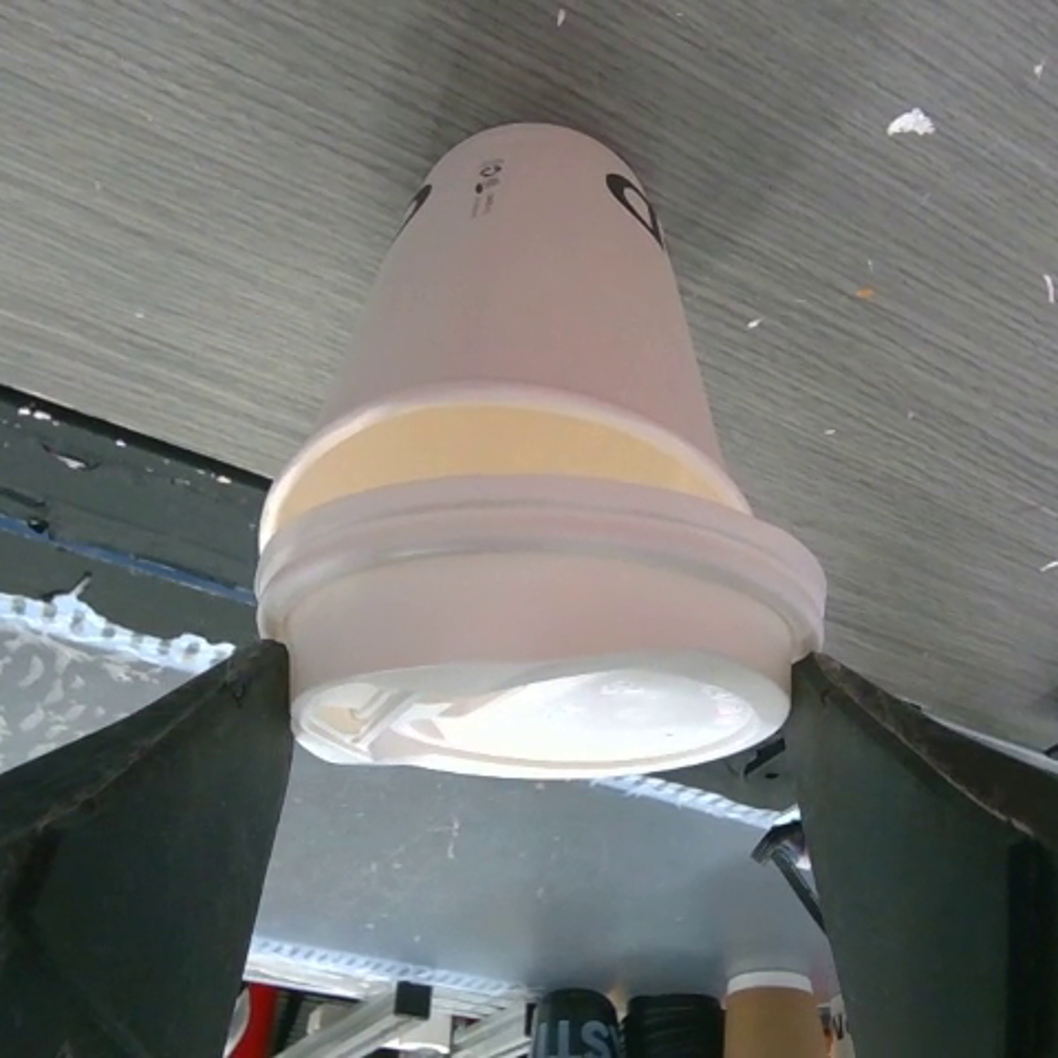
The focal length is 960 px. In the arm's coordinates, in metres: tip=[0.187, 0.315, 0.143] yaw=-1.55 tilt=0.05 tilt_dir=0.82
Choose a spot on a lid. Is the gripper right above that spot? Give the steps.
Lid: at (585, 710)
Where the gripper would land: (537, 656)
Error right in the image ≈ 0.008 m
Error up in the image ≈ 0.004 m
Image right, in the arm's axes = (cos(yaw), sin(yaw)) = (cos(-1.55), sin(-1.55)) = (0.021, -1.000)
Image up, in the arm's axes = (-sin(yaw), cos(yaw)) = (1.000, 0.021)
Move = error right * image right + error up * image up = 0.008 * (0.021, -1.000) + 0.004 * (1.000, 0.021) = (0.004, -0.008) m
New position = tip + move = (0.187, 0.315) + (0.004, -0.008) = (0.191, 0.307) m
Length of the move = sqrt(0.004^2 + (-0.008)^2) = 0.009 m
Lined up (within 0.02 m)? 0.009 < 0.02, so yes
